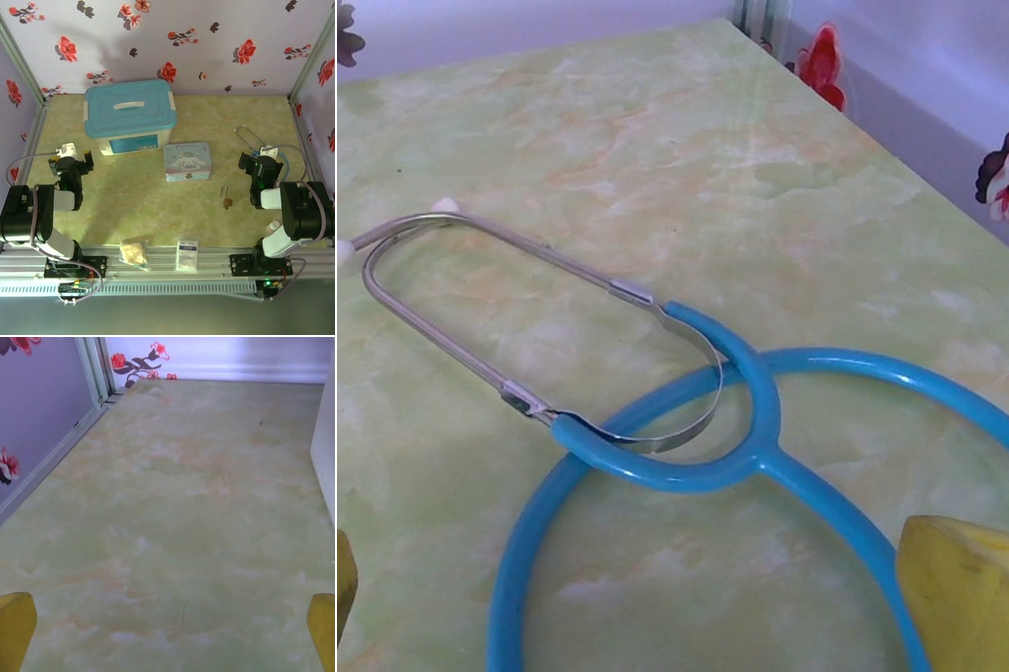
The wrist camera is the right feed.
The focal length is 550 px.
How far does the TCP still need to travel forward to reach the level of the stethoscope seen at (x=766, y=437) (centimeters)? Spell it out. Six centimetres.
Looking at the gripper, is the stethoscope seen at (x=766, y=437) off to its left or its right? Right.
